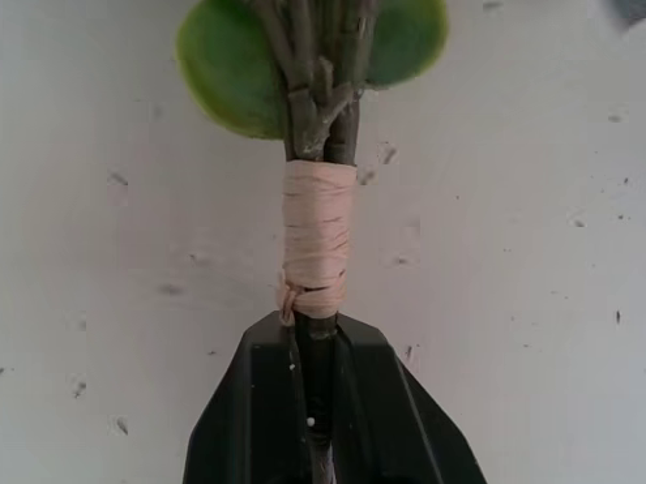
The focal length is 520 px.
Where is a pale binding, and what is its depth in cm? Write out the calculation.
Position in the image: (316, 245)
Endpoints: (307, 314), (322, 162)
Size in the image = √((322 − 307)² + (314 − 162)²) = 153 px
Real size ≈ 2.5 cm
Distance from the camera = focal length × real size / size in the image = 520 × 2.5 / 153 = 8.5 cm
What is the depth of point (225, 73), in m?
0.084
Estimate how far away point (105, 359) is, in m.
0.122
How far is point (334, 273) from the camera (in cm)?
8.4
